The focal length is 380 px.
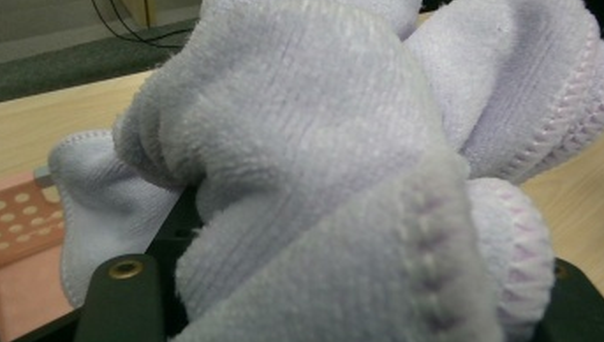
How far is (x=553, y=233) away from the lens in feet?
1.488

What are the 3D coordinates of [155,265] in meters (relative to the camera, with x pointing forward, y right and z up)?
(0.074, -0.029, -0.019)

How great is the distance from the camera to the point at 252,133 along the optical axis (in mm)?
66

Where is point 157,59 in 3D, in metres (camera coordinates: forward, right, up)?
(1.397, -0.540, 0.417)

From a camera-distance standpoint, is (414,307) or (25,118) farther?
(25,118)

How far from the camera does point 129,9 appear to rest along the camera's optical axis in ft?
4.767

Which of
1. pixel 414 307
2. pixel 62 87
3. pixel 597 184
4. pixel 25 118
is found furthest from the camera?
pixel 62 87

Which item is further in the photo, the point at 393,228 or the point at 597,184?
the point at 597,184

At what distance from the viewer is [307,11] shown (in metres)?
0.067

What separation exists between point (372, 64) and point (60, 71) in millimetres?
1495

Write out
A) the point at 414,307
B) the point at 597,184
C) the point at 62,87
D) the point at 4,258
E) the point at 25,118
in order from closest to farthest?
the point at 414,307 → the point at 4,258 → the point at 25,118 → the point at 597,184 → the point at 62,87

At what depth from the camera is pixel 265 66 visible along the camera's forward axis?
2.67 inches

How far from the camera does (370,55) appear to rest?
0.066 meters

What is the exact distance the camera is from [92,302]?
64 mm

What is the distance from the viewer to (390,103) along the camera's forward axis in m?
0.065

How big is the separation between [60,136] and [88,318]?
396 mm

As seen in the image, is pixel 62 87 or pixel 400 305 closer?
pixel 400 305

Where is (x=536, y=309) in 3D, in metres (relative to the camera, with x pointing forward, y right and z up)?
(0.062, 0.037, -0.022)

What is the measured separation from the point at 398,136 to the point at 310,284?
0.090ft

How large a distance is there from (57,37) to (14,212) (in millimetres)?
1325

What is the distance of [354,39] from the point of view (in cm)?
6.7

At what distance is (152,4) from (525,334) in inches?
64.99
